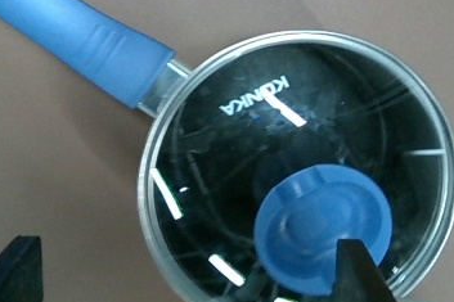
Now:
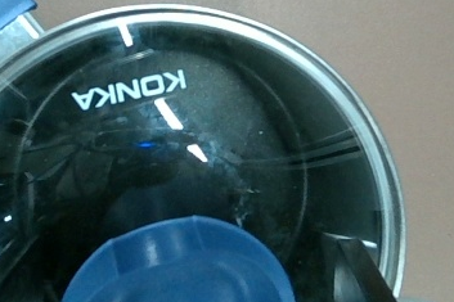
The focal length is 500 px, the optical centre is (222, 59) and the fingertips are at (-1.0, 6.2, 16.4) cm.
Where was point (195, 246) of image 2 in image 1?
[321, 181]
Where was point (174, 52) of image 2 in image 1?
[272, 59]
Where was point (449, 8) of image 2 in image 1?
out of view
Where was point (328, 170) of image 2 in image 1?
[396, 107]
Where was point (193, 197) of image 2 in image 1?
[308, 152]
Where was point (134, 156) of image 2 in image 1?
[267, 136]
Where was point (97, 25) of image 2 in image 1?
[221, 58]
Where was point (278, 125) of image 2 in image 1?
[355, 88]
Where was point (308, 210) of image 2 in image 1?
[387, 140]
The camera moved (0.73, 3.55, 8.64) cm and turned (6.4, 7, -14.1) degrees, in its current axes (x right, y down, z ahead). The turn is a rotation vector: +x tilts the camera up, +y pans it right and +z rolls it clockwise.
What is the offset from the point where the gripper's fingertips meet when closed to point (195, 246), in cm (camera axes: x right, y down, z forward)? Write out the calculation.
Same point in image 1: (321, 181)
Lens distortion: small, but the parallax is too slight for a reliable depth
Estimated depth ≈ 12.4 cm
Right of the camera = (x - centre x) * depth / focal length = (195 - 222) * 12.4 / 500 = -0.7 cm
Down from the camera = (y - centre y) * depth / focal length = (246 - 59) * 12.4 / 500 = 4.6 cm
Offset = (right, down, depth) - fingertips = (-0.7, 4.6, 12.4) - (-1.0, 6.2, 16.4) = (0.3, -1.6, -4.0) cm
Between the fingers? no
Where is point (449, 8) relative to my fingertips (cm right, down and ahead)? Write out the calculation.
Same point in image 1: out of view, so can't triangulate
Estimated depth ≈ 27.4 cm
Right of the camera = (x - centre x) * depth / focal length = (449 - 222) * 27.4 / 500 = 12.4 cm
Down from the camera = (y - centre y) * depth / focal length = (8 - 59) * 27.4 / 500 = -2.8 cm
Offset = (right, down, depth) - fingertips = (12.4, -2.8, 27.4) - (-1.0, 6.2, 16.4) = (13.4, -9.0, 11.0) cm
Between the fingers? no
